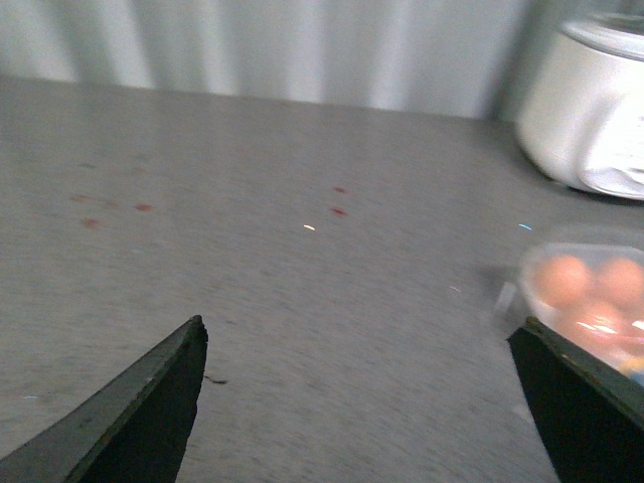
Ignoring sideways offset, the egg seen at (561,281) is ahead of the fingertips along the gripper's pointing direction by 163 mm.
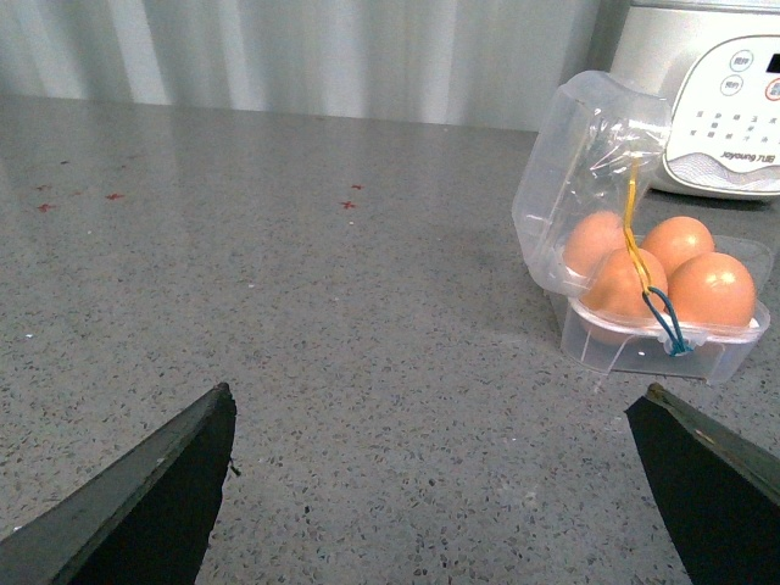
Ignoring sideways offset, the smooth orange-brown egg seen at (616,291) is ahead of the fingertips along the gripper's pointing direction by 134 mm.
